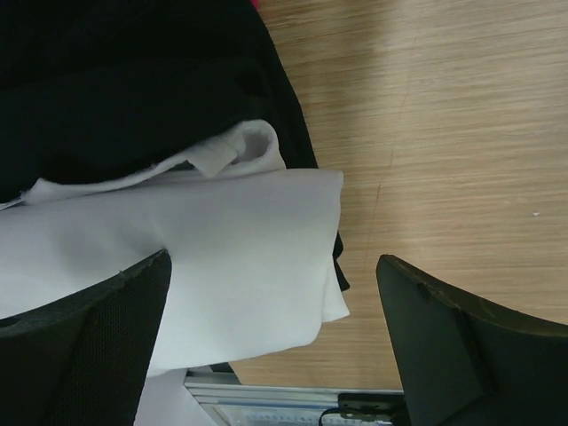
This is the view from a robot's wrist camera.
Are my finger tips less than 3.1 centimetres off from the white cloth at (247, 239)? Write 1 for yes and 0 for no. 1
